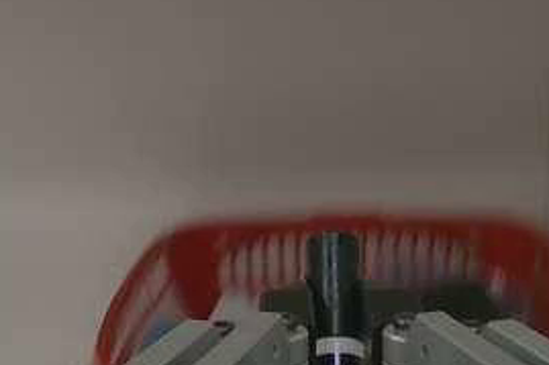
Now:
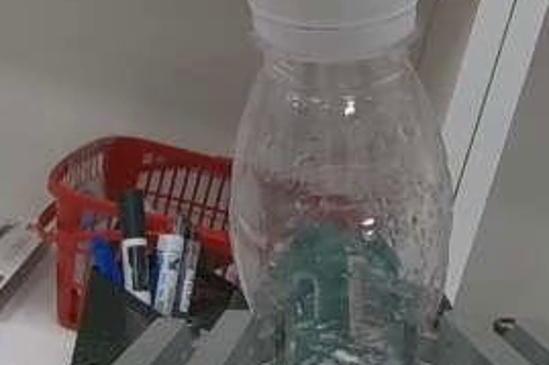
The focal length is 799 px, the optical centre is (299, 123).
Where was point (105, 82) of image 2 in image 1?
[134, 162]
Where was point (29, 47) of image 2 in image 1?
[23, 146]
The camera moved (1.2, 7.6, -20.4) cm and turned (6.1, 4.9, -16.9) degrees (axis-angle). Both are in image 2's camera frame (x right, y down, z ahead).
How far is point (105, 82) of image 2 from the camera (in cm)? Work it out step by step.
Same point in image 1: (134, 162)
Lens distortion: small
Without the rotation = (134, 162) rotated by (-6.1, -4.9, 16.9) degrees = (44, 187)
Parallax in y = 187 − 82 = 105 px
Pixels from centre = 187 − 123 = 64 px
Depth = (focal length × move down − pixels from centre × move ahead) ÷ parallax = (799 × 7.6 − 64 × (-20.4)) ÷ 105 = (6072.4 − (-1305.6)) ÷ 105 = 7378 ÷ 105 = 70.3 cm
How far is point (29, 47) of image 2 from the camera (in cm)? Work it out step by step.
Same point in image 1: (23, 146)
Lens distortion: small
Without the rotation = (23, 146) rotated by (-6.1, -4.9, 16.9) degrees = (-63, 138)
Parallax in x = -63 − 29 = -92 px
Pixels from centre = -63 − 299 = -362 px
Depth = (focal length × move right − pixels from centre × move ahead) ÷ parallax = (799 × 1.2 − (-362) × (-20.4)) ÷ (-92) = (958.8 − 7384.8) ÷ (-92) = -6426 ÷ (-92) = 69.8 cm
